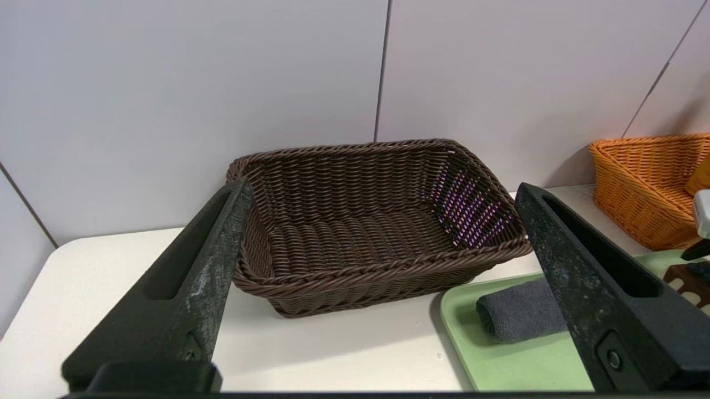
Looking at the surface at (335, 120) and the surface at (639, 80), the camera sits closer to the surface at (335, 120).
The z-distance from the camera to the brown basket located at (355, 222) is 47.5 cm.
The surface at (215, 90) lies at roughly 37.0 cm from the camera.
Measured in 3D, the distance from the surface at (38, 264) to the brown basket located at (355, 222) is 37.4 cm.
